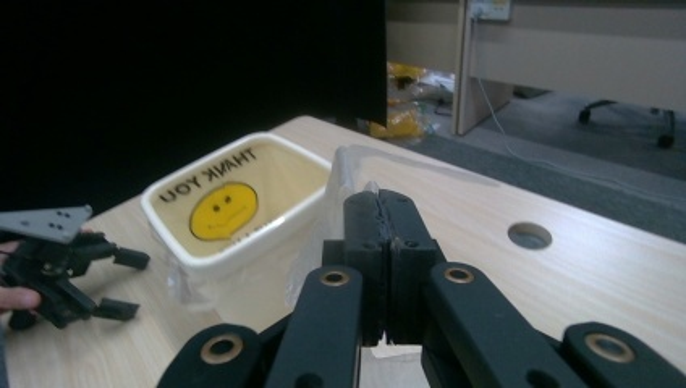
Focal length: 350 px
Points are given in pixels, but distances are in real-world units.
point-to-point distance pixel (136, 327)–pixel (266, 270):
217 mm
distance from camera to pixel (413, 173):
567 mm
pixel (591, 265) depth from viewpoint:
387 mm
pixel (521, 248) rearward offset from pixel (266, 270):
123 mm
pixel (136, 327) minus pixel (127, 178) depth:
-885 mm
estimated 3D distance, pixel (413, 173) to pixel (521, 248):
204 mm
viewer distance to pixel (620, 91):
1333 mm
